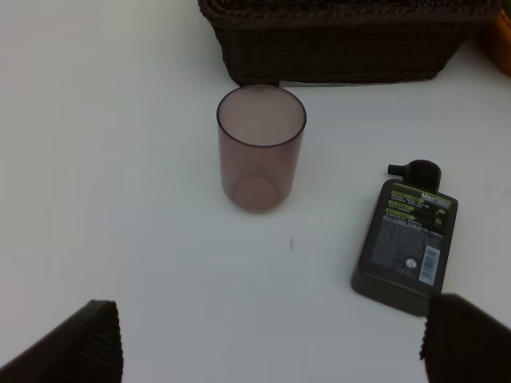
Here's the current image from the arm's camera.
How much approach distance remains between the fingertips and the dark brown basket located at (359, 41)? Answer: 39.4 cm
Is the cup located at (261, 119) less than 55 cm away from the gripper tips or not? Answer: yep
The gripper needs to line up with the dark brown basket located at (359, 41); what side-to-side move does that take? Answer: right: 9.6 cm
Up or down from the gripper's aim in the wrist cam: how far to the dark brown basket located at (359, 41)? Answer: up: 2.7 cm
